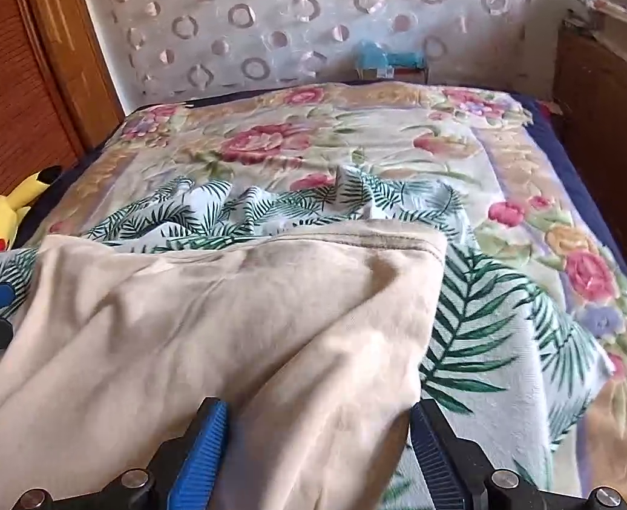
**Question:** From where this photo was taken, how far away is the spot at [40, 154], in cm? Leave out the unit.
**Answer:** 98.5

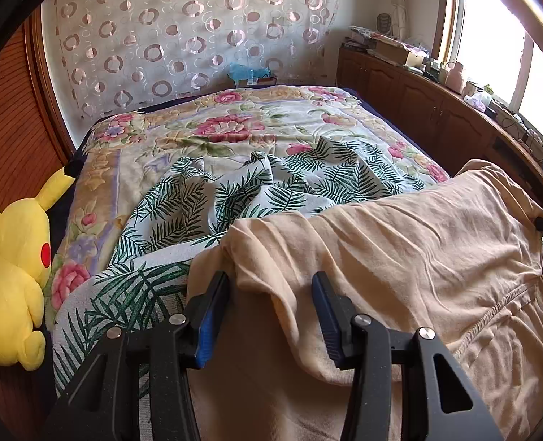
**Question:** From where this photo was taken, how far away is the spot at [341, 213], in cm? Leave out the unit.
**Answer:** 14.7

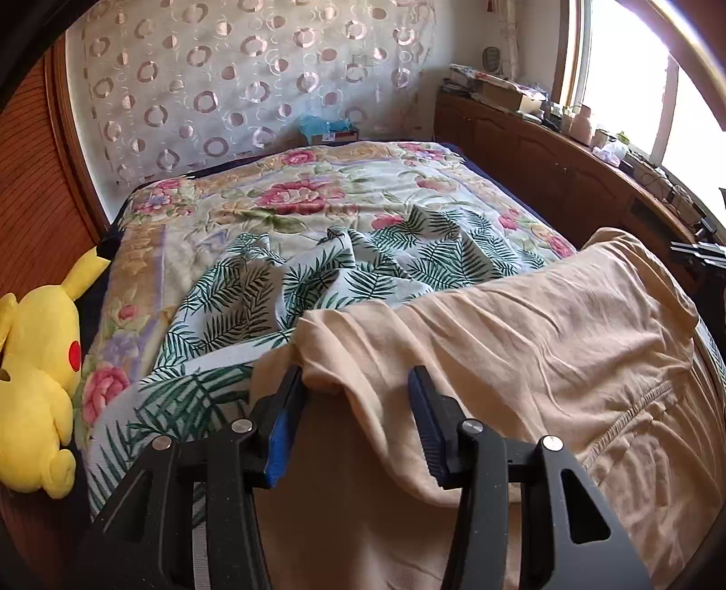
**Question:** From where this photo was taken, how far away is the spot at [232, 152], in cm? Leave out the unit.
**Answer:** 142.1

